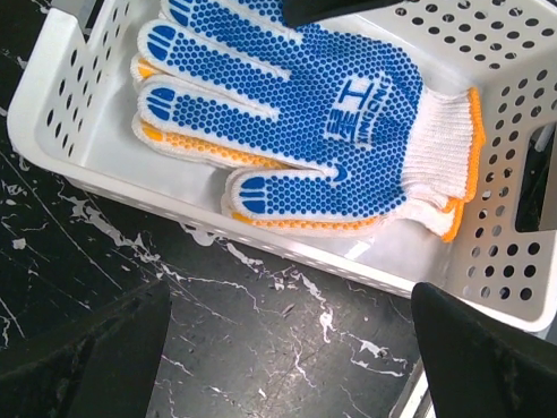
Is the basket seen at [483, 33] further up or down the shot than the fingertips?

Up.

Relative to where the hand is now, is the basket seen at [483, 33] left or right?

Right.

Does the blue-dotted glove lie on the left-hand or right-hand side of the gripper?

Right.

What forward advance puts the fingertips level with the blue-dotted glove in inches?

6.5 in.

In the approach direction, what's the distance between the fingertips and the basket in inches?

9.2 in.

